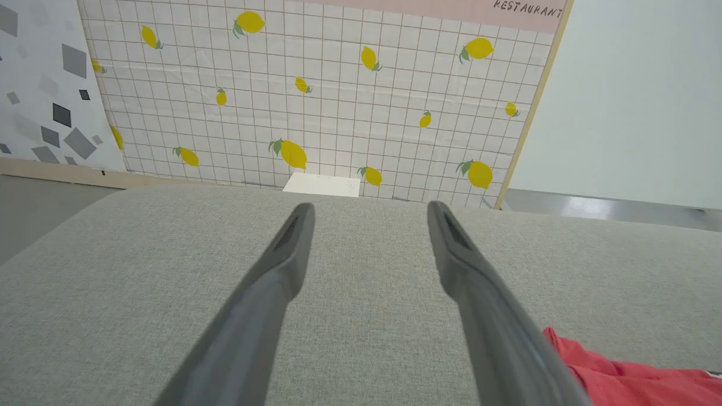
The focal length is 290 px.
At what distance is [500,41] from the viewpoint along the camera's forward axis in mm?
719

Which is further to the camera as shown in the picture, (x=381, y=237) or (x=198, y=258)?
(x=381, y=237)

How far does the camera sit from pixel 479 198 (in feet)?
3.15

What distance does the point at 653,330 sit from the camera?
0.25m

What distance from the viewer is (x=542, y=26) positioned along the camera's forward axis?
69.7 cm

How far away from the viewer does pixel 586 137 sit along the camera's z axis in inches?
39.82

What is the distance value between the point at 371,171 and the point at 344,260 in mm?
654

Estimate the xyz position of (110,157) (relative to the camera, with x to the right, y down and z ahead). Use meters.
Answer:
(-0.861, -0.156, 0.951)

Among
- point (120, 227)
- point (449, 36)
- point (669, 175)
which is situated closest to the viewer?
point (120, 227)

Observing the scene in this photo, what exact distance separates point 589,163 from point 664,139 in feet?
0.90

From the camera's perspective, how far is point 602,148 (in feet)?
3.38

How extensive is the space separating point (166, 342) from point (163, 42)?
33.84 inches

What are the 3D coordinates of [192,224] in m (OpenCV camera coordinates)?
(-0.196, 0.024, 0.332)

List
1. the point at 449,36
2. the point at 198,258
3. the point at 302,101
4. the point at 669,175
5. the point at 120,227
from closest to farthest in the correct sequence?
the point at 198,258, the point at 120,227, the point at 449,36, the point at 302,101, the point at 669,175

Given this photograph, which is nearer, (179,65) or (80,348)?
(80,348)

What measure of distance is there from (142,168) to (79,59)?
0.36 metres

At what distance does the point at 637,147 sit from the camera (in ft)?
3.35

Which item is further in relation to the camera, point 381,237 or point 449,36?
point 449,36

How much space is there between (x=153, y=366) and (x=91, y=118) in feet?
3.48

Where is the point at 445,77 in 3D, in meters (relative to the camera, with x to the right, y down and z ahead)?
(0.231, -0.345, 0.768)

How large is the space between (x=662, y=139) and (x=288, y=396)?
146.0 cm

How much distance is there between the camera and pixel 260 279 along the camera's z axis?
7.7cm

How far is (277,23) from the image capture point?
2.336ft
